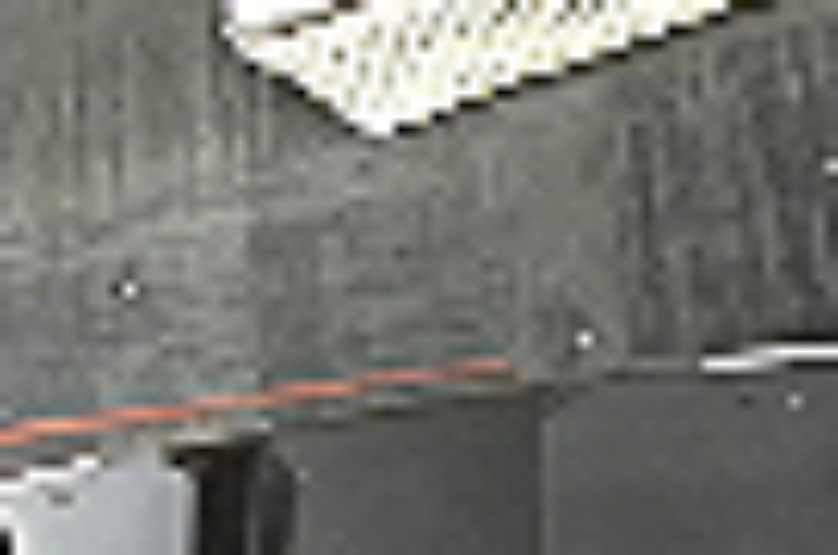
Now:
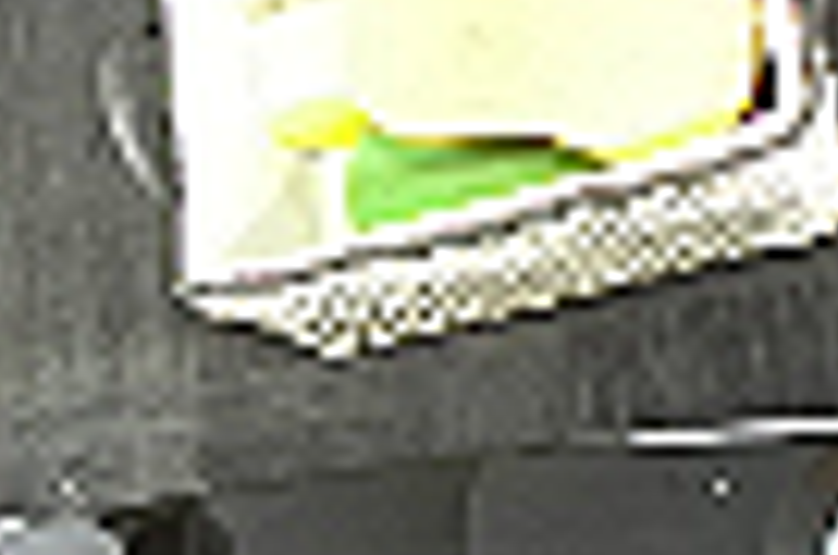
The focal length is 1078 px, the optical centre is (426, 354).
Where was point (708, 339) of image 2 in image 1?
[745, 81]
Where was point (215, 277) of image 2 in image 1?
[258, 19]
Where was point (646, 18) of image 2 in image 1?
out of view
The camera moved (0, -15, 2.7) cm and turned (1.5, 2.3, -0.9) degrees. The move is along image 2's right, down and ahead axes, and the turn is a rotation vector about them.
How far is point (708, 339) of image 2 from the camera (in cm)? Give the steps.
Match in image 1: (745, 81)
Lens distortion: small
Corrected for the turn = (745, 81) rotated by (-1.5, -2.3, 0.9) degrees = (701, 118)
Shift in y = 118 − 339 = -221 px
Pixels from centre = 118 − 354 = -236 px
Depth = (focal length × move down − pixels from centre × move ahead) / shift = (1078 × (-15) − (-236) × 2.7) / (-221) = (-16170 − (-637.2)) / (-221) = -15532.8 / (-221) = 70.3 cm
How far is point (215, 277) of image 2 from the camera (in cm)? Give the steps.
Match in image 1: (258, 19)
Lens distortion: small
Corrected for the turn = (258, 19) rotated by (-1.5, -2.3, 0.9) degrees = (220, 45)
Shift in y = 45 − 277 = -232 px
Pixels from centre = 45 − 354 = -309 px
Depth = (focal length × move down − pixels from centre × move ahead) / shift = (1078 × (-15) − (-309) × 2.7) / (-232) = (-16170 − (-834.3)) / (-232) = -15335.7 / (-232) = 66.1 cm
